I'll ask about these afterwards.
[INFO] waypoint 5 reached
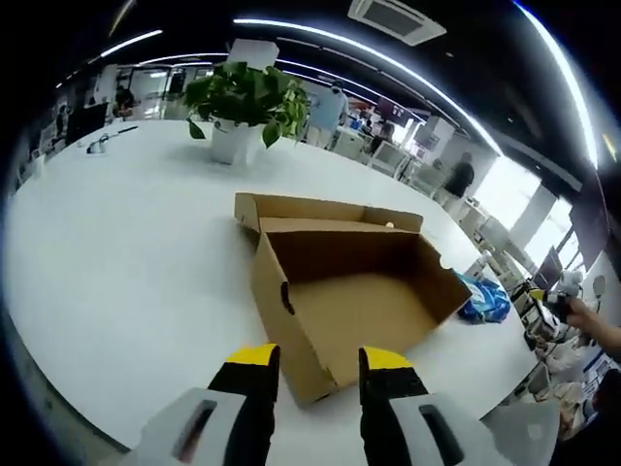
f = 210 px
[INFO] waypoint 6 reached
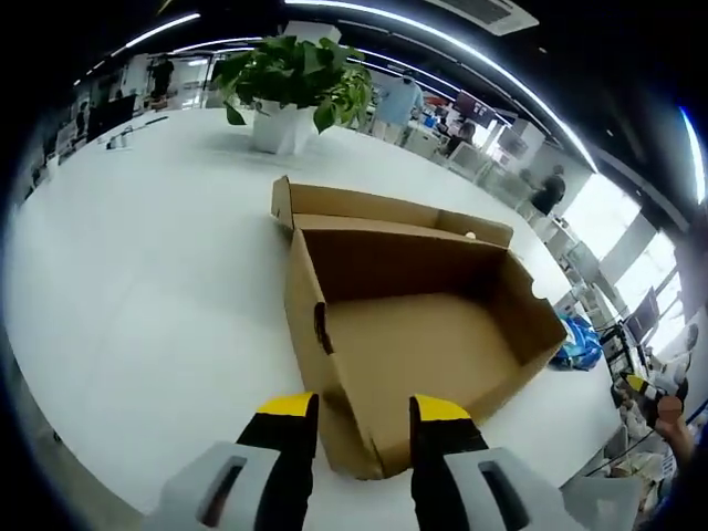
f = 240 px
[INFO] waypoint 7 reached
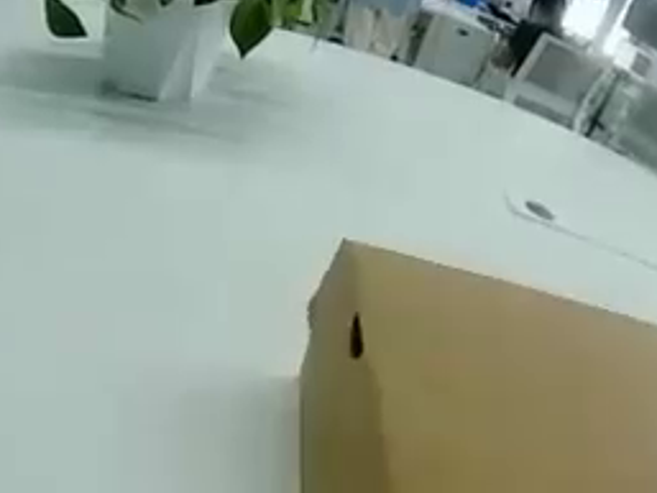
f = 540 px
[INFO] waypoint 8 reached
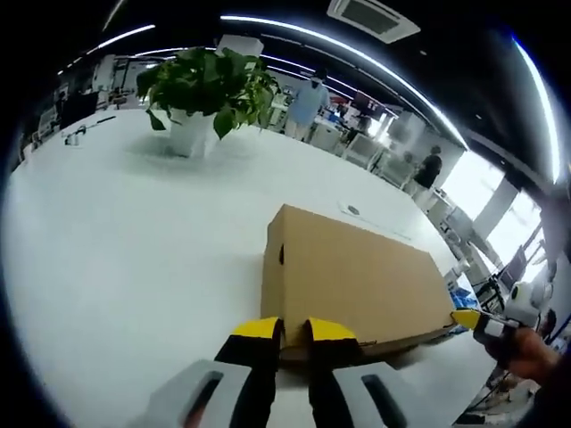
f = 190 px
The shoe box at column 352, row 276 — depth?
about 157 millimetres
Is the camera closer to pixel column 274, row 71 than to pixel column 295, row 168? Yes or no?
no
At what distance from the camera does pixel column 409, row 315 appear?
about 153 millimetres
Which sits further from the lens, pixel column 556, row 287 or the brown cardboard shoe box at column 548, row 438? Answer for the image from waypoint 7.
pixel column 556, row 287
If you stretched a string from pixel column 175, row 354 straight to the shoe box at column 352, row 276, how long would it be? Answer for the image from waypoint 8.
about 191 millimetres
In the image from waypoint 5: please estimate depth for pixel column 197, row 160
about 448 millimetres
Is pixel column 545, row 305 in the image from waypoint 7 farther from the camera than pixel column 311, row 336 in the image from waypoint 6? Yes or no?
yes
